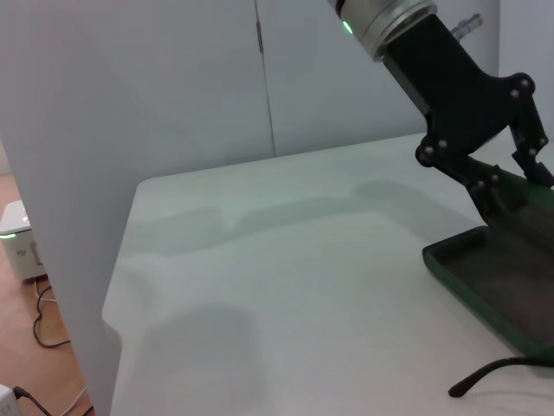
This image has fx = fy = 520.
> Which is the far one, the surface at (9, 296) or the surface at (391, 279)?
surface at (9, 296)
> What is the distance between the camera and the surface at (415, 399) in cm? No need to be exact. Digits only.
34
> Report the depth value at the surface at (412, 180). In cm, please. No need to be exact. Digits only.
68
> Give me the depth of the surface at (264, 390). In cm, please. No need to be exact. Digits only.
36
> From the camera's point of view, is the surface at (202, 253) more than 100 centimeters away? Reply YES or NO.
NO
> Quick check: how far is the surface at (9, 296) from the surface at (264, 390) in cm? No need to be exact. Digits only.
197
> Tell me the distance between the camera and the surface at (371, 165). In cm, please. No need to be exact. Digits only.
75
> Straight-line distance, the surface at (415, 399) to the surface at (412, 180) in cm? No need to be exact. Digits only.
38
